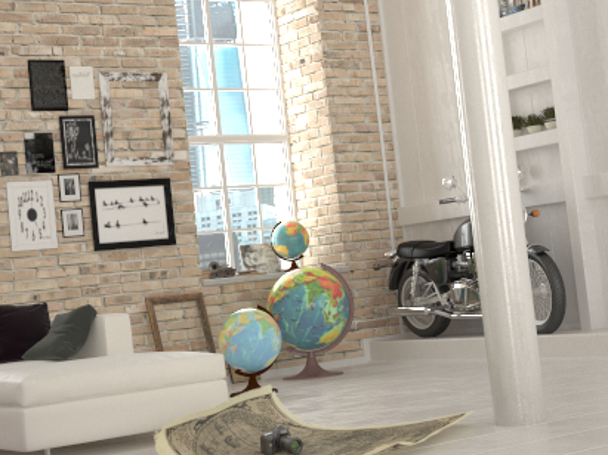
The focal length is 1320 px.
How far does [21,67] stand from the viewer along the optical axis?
32.4 ft

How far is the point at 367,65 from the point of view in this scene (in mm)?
11756

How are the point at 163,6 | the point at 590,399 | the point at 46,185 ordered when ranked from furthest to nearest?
the point at 163,6, the point at 46,185, the point at 590,399

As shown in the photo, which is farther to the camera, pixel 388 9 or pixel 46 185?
pixel 388 9

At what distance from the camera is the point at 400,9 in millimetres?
11691

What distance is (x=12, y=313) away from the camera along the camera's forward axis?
817cm

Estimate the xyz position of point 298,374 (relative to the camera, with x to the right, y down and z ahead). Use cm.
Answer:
(-5, 115, 1043)

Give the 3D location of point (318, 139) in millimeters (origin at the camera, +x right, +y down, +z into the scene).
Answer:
(129, -780, 11614)

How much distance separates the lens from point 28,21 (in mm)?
9943

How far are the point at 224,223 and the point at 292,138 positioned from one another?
3.43ft

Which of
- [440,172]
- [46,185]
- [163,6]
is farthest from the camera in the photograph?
[440,172]

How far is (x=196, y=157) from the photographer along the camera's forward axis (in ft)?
37.6

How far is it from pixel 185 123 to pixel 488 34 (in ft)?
16.1

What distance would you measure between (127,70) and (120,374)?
4.28m

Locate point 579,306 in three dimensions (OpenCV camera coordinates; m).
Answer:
(2.06, 0.59, 9.94)

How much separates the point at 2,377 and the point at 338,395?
2586mm

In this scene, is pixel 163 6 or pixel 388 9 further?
pixel 388 9

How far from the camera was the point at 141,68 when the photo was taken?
1046cm

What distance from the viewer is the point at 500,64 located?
6101mm

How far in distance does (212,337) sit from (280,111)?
8.28 ft

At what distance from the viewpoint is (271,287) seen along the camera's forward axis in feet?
36.0

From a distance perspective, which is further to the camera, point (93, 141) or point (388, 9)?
point (388, 9)

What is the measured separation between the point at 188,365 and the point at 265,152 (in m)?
5.24
